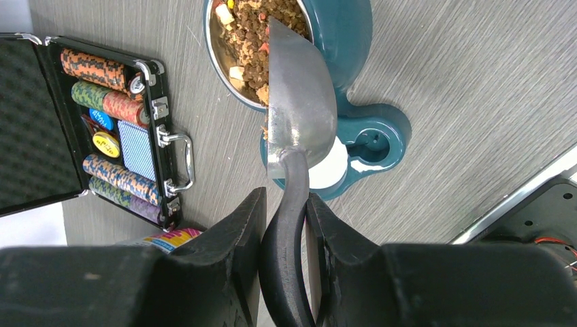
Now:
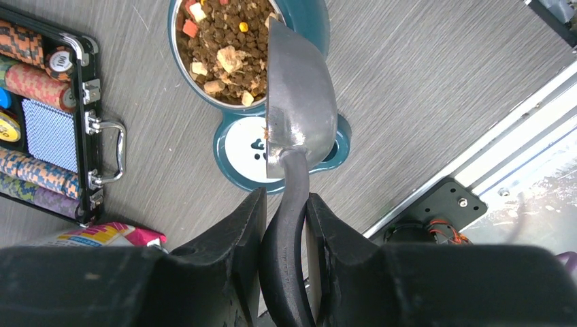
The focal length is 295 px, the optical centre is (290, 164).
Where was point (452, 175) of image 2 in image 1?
[564, 175]
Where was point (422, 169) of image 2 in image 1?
[515, 168]
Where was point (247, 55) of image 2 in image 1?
hidden
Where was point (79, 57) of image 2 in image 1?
[147, 78]
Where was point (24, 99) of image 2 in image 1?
[118, 120]
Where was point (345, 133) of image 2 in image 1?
[400, 128]
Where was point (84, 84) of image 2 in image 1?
[153, 101]
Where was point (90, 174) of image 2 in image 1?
[166, 183]
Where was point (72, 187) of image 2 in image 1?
[153, 194]
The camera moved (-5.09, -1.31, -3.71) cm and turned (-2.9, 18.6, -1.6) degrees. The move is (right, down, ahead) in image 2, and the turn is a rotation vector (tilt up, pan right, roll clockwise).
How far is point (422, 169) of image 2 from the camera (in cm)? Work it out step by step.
Match in image 1: (515, 168)
Lens distortion: small
Without the rotation = (515, 168) rotated by (2.9, -18.6, 1.6) degrees = (390, 158)
Parallax in x = 390 - 422 = -32 px
Pixels from centre = 390 - 290 = 100 px
Depth = (focal length * move right - pixels from centre * move ahead) / parallax = (295 * (-5.09) - 100 * (-3.71)) / (-32) = (-1501.55 - (-371)) / (-32) = -1130.55 / (-32) = 35.3 cm
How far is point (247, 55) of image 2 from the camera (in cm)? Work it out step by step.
Match in image 1: hidden, so can't triangulate
Depth by eye ≈ 26.2 cm
